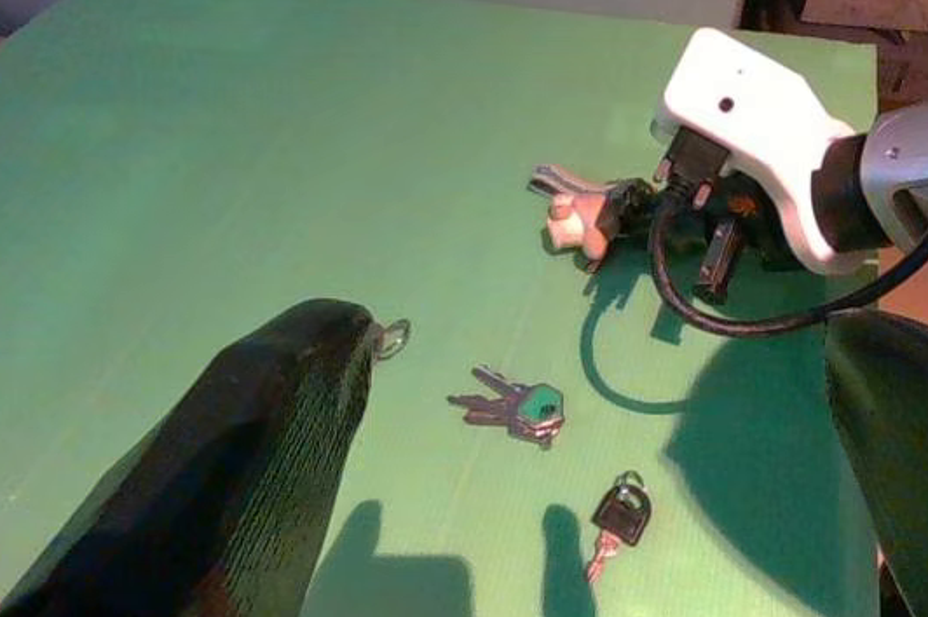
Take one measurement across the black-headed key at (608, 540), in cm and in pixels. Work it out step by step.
True span ≈ 4.7 cm
Edges: (589, 580), (641, 477)
Span in the image = √((641 - 589)² + (580 - 477)²) = 115 px
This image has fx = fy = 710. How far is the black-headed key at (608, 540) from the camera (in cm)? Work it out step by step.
Depth = focal length × true span / span in the image = 710 × 4.7 / 115 = 29.0 cm
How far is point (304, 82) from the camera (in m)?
0.462
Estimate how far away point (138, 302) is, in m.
0.355
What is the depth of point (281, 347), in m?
0.079
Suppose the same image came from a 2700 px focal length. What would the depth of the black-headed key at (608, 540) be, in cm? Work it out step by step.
Depth = focal length × true span / span in the image = 2700 × 4.7 / 115 = 110.3 cm
